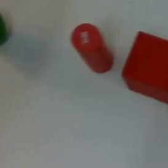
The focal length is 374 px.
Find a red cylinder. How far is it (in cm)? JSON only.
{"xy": [91, 47], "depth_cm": 33.8}
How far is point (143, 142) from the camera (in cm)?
36.9
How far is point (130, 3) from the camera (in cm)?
41.3
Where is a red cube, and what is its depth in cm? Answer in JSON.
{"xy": [154, 66], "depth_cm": 33.7}
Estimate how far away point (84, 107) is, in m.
0.388
